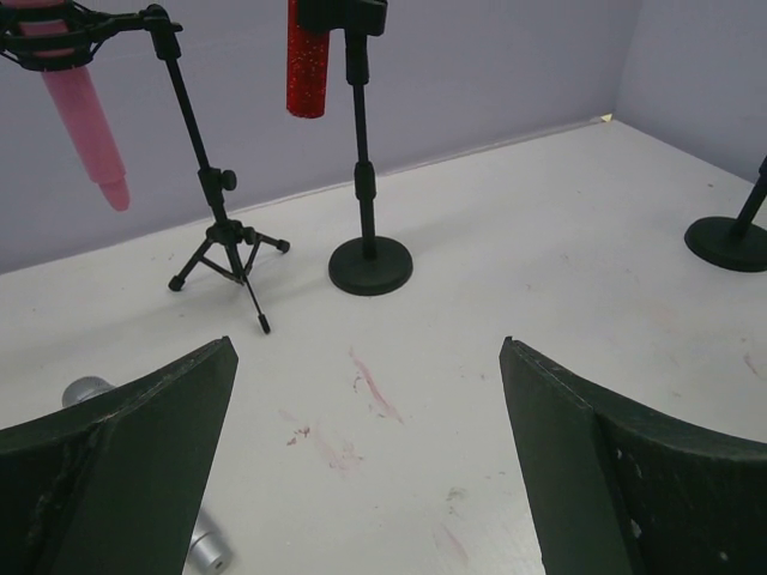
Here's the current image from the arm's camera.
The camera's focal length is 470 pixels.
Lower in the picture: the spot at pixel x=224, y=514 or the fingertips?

the spot at pixel x=224, y=514

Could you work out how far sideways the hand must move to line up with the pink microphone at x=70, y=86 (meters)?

0.249 meters to the left

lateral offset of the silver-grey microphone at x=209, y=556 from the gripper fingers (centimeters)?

12.4 centimeters to the left

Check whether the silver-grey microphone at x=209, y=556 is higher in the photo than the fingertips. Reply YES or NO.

NO

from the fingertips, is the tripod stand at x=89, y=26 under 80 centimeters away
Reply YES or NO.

YES

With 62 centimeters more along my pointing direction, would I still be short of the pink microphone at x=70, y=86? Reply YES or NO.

NO

